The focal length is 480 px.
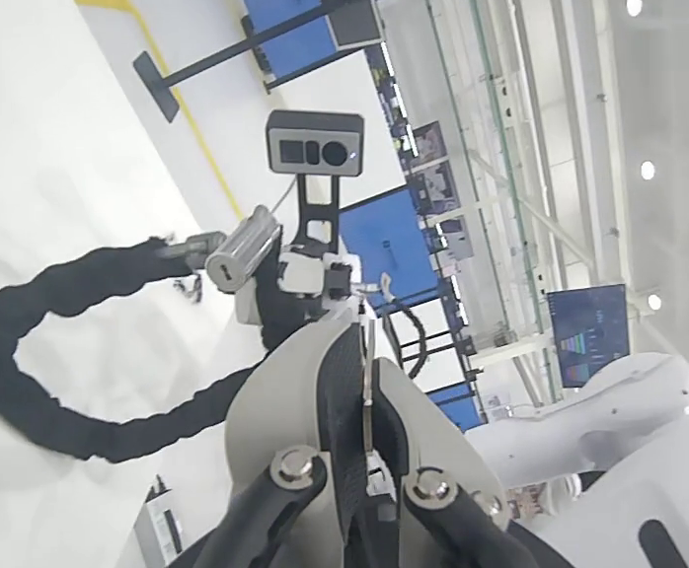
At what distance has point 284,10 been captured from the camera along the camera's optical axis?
400.4 cm

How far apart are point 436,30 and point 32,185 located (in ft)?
17.29

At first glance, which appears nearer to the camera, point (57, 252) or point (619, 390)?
point (57, 252)

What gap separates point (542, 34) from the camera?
4782 mm

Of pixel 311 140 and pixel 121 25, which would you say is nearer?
pixel 311 140

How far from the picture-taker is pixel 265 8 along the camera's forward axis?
4.02m

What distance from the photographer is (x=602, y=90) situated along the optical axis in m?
4.52

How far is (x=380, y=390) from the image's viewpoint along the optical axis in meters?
0.12

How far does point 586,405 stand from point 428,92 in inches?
206.06

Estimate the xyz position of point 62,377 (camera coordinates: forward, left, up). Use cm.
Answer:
(37.4, 22.7, -7.4)

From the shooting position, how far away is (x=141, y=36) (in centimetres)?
252.6

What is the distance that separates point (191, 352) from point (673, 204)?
5.19 metres

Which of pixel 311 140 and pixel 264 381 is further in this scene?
pixel 311 140

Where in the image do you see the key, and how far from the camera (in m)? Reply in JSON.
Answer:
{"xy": [367, 406], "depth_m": 0.121}

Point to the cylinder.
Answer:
(245, 249)

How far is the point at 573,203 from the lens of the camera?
539.0cm

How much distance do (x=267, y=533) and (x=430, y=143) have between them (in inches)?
220.20

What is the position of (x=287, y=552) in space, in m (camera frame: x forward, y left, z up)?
(0.081, 0.011, -0.049)

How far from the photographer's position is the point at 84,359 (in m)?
0.40
